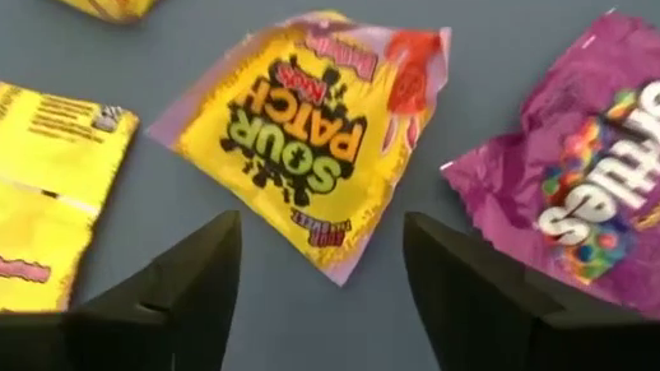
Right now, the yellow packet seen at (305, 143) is 0.023 meters from the gripper tips.
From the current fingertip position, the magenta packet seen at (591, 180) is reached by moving 0.069 meters right, 0.012 meters up and 0.003 meters forward.
